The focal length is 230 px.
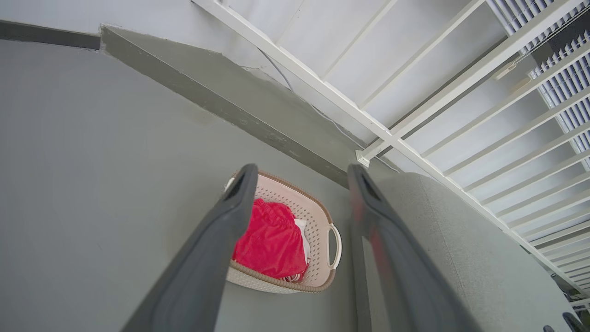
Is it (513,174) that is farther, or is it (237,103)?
(513,174)

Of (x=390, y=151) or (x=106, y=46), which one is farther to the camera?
(x=390, y=151)

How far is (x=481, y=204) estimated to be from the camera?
1209 millimetres

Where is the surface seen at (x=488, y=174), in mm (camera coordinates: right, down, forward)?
(976, 88, 1091)

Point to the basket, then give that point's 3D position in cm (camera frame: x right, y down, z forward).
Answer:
(318, 221), at (6.5, 16.9, 59.2)

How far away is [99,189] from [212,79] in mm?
448

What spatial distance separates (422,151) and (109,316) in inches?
48.49

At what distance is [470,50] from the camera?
82.4cm

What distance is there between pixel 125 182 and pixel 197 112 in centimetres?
31.3

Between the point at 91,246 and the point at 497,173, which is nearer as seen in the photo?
the point at 91,246

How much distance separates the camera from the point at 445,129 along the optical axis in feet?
3.369

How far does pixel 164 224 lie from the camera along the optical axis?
0.473 m

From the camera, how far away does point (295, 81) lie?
3.289 ft

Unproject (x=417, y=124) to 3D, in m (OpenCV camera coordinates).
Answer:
(0.487, -0.131, 0.877)

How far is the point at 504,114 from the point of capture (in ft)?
2.870

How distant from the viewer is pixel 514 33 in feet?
2.156

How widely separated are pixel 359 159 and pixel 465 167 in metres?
0.513

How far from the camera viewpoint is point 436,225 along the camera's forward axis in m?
0.527
